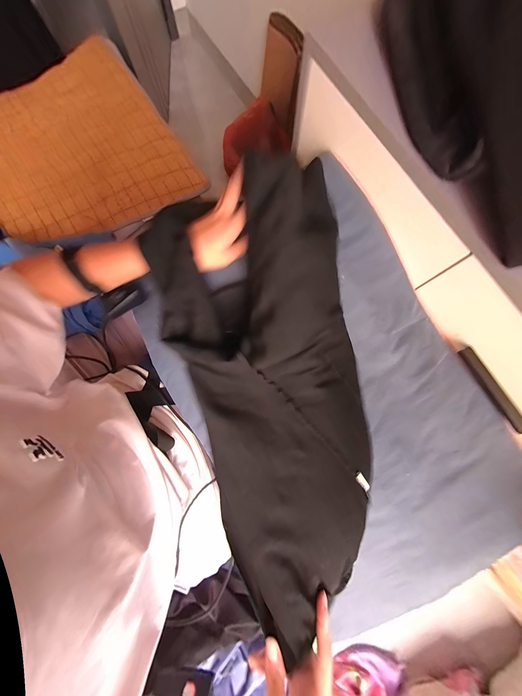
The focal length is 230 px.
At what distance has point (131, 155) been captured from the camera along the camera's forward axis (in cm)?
60.1

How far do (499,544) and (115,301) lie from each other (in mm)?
680

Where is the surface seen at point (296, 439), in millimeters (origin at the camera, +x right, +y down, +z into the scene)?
(43, 113, 282)

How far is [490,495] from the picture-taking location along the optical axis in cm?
33.9

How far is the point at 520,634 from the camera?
415mm

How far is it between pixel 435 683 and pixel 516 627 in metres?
0.183

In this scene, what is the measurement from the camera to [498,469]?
13.58 inches

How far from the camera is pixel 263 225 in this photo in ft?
0.933

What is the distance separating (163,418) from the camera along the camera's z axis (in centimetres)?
40.3

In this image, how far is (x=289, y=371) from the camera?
0.967 feet

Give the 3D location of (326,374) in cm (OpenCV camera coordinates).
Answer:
(8.5, 3.5, 29.6)

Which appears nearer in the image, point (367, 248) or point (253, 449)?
point (253, 449)

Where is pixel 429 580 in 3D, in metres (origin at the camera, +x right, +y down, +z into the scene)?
(0.241, 0.332, 0.327)

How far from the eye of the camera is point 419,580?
32.6cm

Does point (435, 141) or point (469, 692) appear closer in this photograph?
point (435, 141)

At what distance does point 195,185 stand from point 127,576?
755 mm

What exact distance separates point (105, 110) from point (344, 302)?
0.840 metres

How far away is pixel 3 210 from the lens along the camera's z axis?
22.51 inches

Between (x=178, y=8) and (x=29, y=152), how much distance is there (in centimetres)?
159.6

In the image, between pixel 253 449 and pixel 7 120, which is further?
pixel 7 120

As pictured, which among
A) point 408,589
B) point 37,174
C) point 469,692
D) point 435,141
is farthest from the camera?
point 37,174

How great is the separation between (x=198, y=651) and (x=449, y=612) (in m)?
0.471

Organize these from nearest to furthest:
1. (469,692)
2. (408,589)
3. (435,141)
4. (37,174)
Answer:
(435,141)
(408,589)
(469,692)
(37,174)
